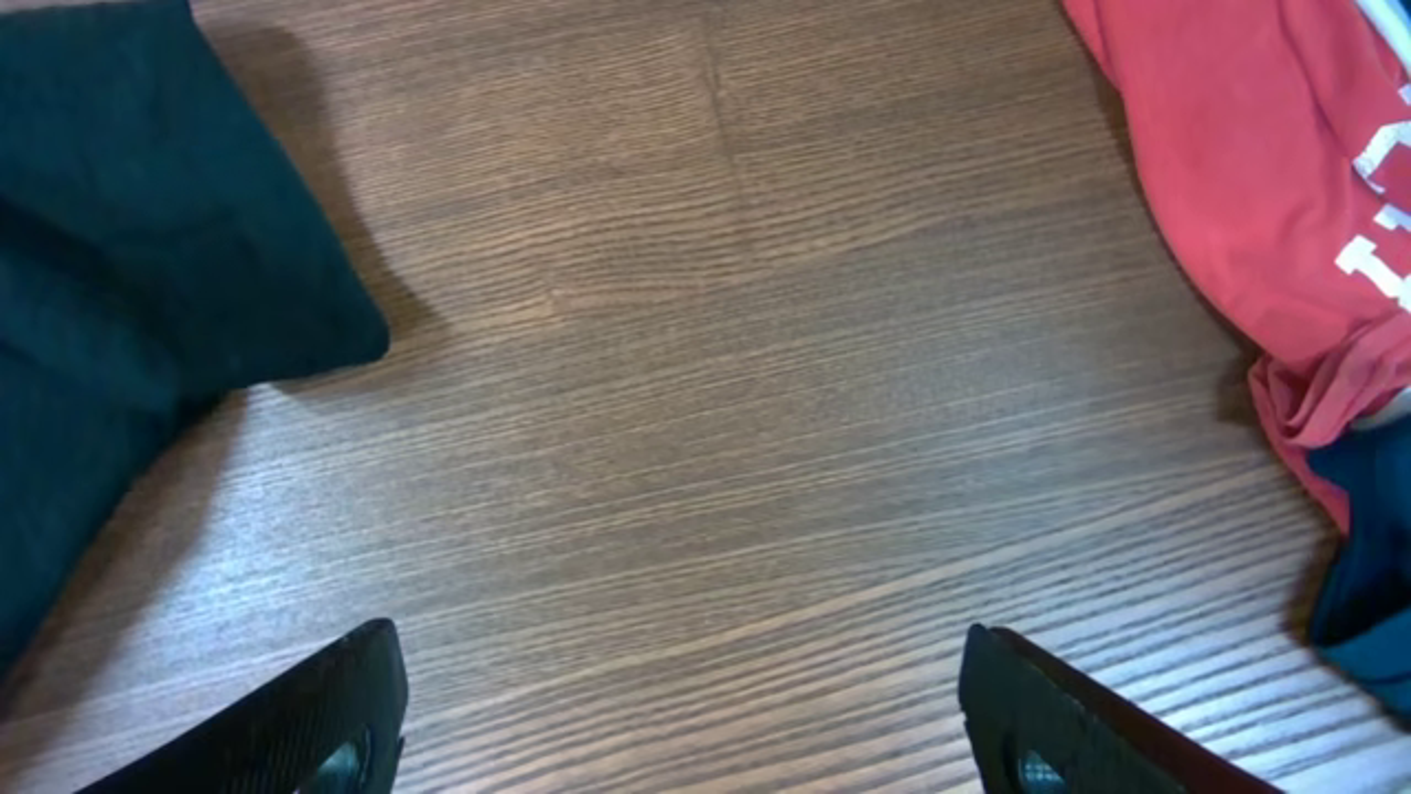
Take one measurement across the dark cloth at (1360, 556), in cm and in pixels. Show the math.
Real span: about 8.8 cm
Endpoints: (1360, 433), (1360, 682)
Apparent span = 682 - 433 = 249 px
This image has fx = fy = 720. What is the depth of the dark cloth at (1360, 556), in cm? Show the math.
Depth = focal length * real span / apparent span = 720 * 8.8 / 249 = 25.4 cm
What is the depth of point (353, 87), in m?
0.26
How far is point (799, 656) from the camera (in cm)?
24.9
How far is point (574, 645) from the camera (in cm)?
24.6
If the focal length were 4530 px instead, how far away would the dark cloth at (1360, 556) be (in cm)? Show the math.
Depth = focal length * real span / apparent span = 4530 * 8.8 / 249 = 160.1 cm
